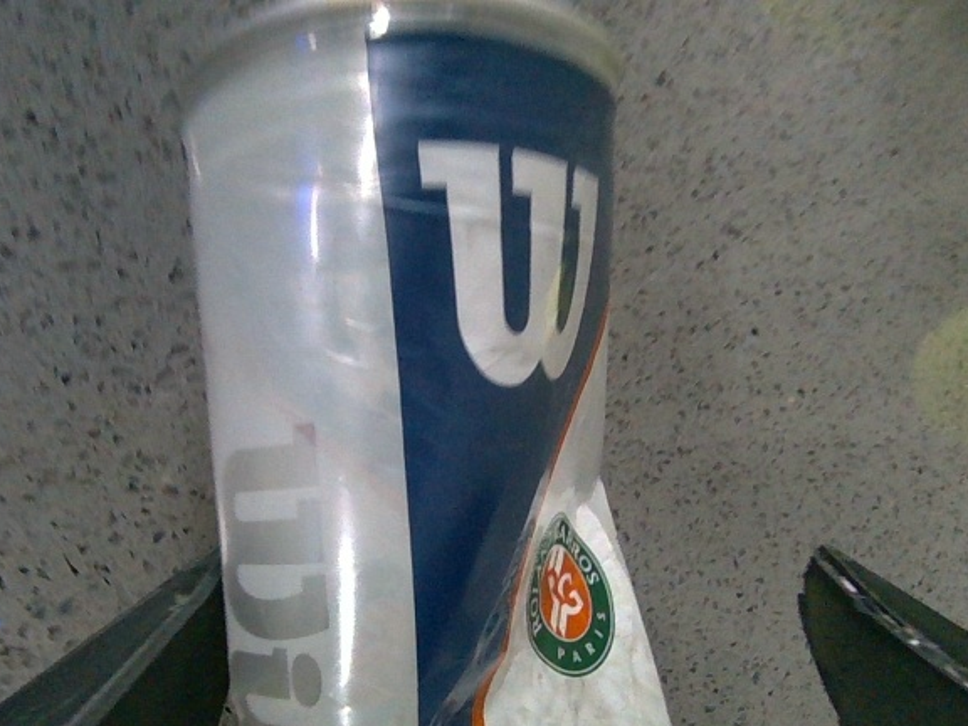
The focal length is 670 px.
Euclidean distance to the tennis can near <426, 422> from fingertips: 3.6 cm
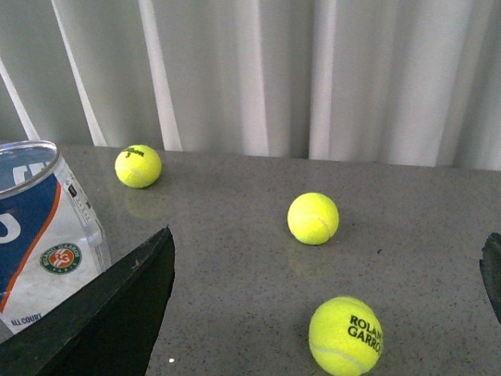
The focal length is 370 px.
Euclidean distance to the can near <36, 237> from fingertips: 22.1 cm
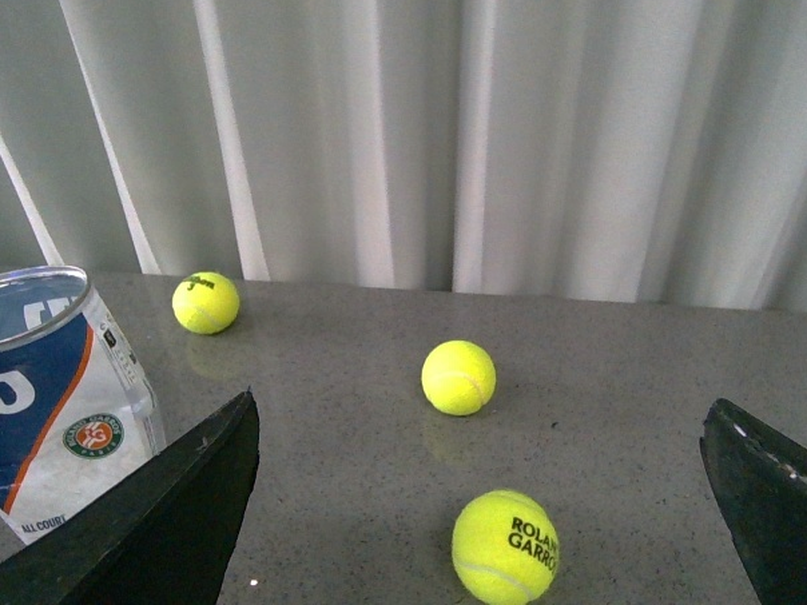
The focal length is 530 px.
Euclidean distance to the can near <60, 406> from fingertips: 22.8 cm
